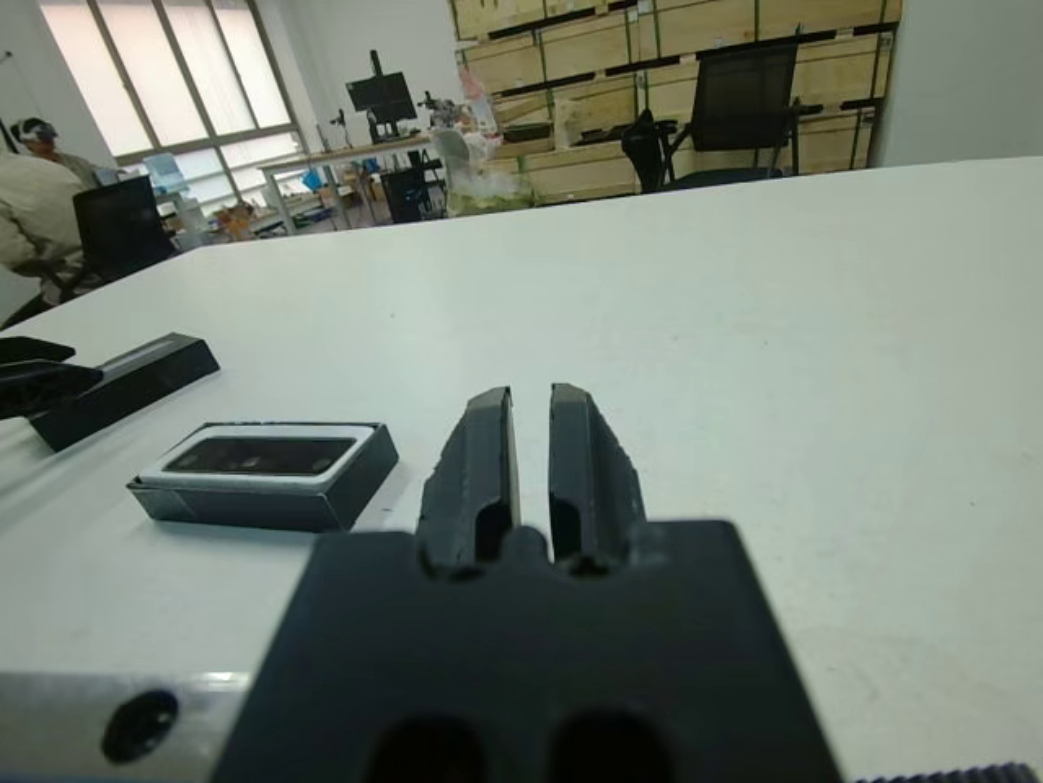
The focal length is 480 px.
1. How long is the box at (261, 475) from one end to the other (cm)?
About 11.2 cm
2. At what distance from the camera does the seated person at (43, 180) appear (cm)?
About 183.8 cm
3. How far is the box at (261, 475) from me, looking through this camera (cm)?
About 19.7 cm
